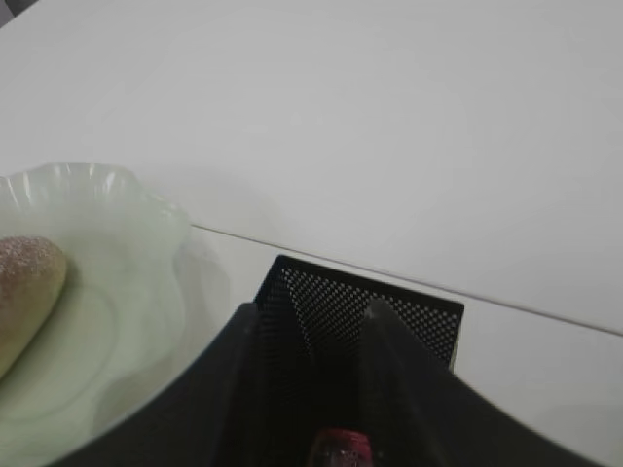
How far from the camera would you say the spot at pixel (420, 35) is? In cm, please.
47.4 cm

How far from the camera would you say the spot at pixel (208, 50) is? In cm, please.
51.8 cm

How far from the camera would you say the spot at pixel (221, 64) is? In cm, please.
49.6 cm

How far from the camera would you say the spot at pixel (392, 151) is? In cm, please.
37.4 cm

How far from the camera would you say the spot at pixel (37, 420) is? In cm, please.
27.0 cm

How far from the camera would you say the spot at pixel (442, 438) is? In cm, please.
6.5 cm

